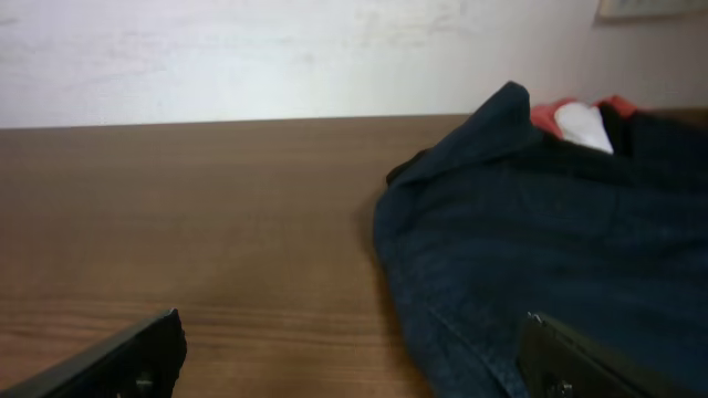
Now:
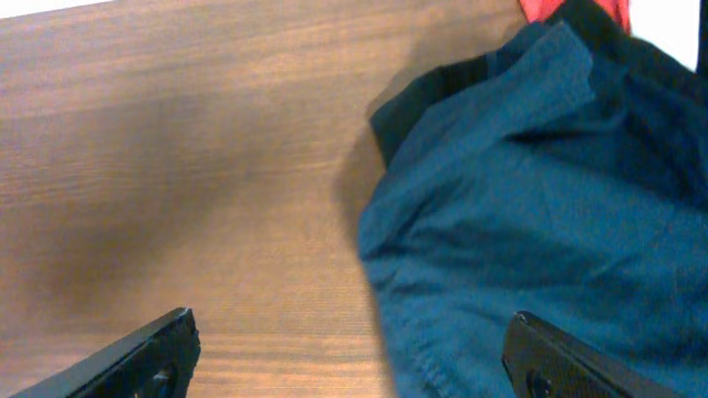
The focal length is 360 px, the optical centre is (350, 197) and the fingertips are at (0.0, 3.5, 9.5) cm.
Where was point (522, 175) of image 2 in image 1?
[502, 180]
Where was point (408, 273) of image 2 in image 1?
[416, 241]
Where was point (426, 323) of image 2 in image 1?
[431, 276]
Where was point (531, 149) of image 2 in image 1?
[506, 165]
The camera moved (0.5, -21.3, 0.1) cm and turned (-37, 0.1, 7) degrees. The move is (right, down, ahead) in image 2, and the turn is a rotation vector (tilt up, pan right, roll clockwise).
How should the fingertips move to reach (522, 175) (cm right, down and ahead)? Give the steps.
Match in image 1: (502, 180)
Lens distortion: small
Corrected for the turn = (502, 180) rotated by (37, -0.1, -7) degrees = (528, -130)
Disparity in y = -130 − 175 = -305 px
Pixels from centre = -130 − 197 = -327 px
Depth = (focal length × move down − pixels from centre × move ahead) / disparity = (360 × (-21.3) − (-327) × 0.1) / (-305) = (-7668 − (-32.7)) / (-305) = -7635.3 / (-305) = 25.0 cm
Right of the camera = (x − centre x) × depth / focal length = (522 − 350) × 25.0 / 360 = 11.9 cm
Down from the camera = (y − centre y) × depth / focal length = (175 − 197) × 25.0 / 360 = -1.5 cm
Offset = (right, down, depth) − fingertips = (11.9, -1.5, 25.0) − (0.0, 3.5, 9.5) = (11.9, -5.0, 15.5) cm
If I closed now, would that point be between the fingertips? no
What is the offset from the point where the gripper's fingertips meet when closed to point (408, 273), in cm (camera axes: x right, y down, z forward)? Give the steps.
Match in image 1: (416, 241)
Lens distortion: small
Corrected for the turn = (416, 241) rotated by (37, -0.1, -7) degrees = (415, -21)
Disparity in y = -21 − 273 = -294 px
Pixels from centre = -21 − 197 = -218 px
Depth = (focal length × move down − pixels from centre × move ahead) / disparity = (360 × (-21.3) − (-218) × 0.1) / (-294) = (-7668 − (-21.8)) / (-294) = -7646.2 / (-294) = 26.0 cm
Right of the camera = (x − centre x) × depth / focal length = (408 − 350) × 26.0 / 360 = 4.2 cm
Down from the camera = (y − centre y) × depth / focal length = (273 − 197) × 26.0 / 360 = 5.5 cm
Offset = (right, down, depth) − fingertips = (4.2, 5.5, 26.0) − (0.0, 3.5, 9.5) = (4.2, 2.0, 16.5) cm
If I closed now, would that point be between the fingertips? no
